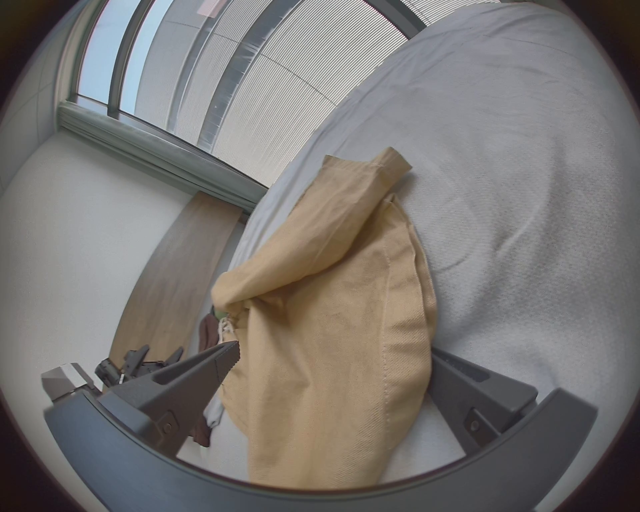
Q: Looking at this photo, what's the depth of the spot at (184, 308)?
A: 74.8 cm.
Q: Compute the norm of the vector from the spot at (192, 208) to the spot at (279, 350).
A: 130.8 cm.
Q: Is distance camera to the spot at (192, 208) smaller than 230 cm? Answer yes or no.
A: Yes.
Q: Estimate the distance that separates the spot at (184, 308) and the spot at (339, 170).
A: 98.7 cm.
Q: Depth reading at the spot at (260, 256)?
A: 20.9 cm.
